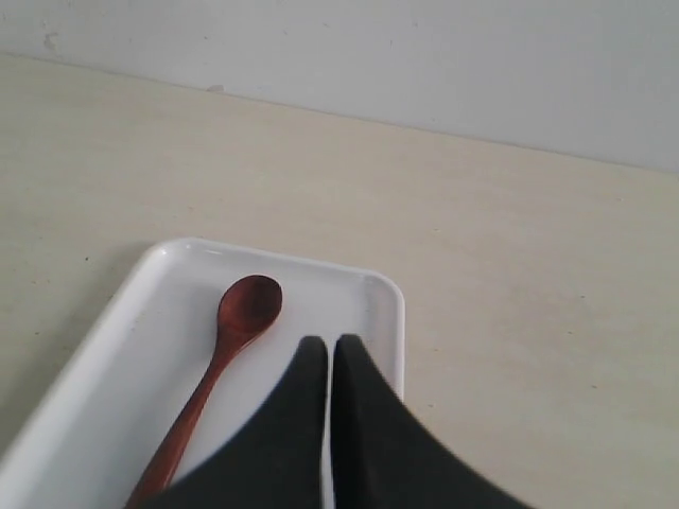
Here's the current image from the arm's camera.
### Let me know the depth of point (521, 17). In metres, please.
Depth: 0.56 m.

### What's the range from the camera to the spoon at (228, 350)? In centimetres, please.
Estimated at 32 cm.

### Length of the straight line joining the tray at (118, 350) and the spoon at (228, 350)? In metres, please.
They're about 0.07 m apart.

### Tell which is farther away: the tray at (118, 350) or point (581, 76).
Point (581, 76), I'd say.

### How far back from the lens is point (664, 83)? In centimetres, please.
Roughly 58 cm.

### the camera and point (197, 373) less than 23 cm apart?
no

